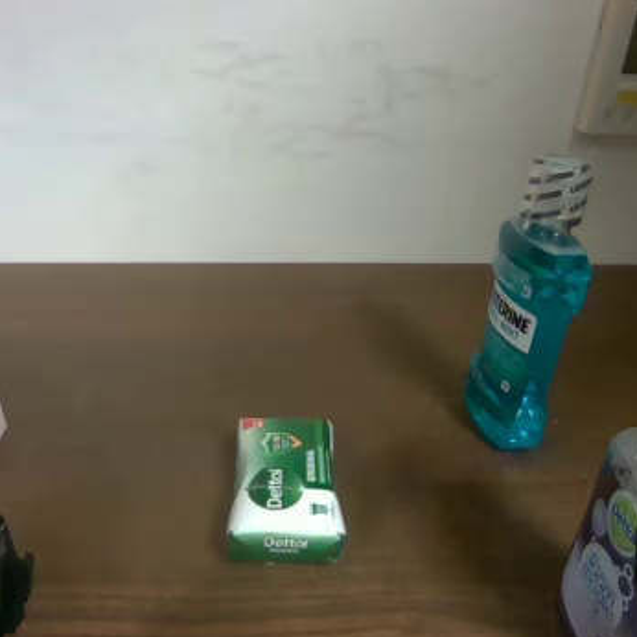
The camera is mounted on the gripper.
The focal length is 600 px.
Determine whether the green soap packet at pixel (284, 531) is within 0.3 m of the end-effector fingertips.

yep

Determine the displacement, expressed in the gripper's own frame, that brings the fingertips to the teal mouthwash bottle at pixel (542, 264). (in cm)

13.0 cm right, 3.2 cm down, 24.3 cm forward

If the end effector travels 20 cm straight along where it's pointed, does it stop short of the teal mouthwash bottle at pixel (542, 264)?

yep

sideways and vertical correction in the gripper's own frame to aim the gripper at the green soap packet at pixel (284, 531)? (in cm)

0.9 cm left, 13.4 cm down

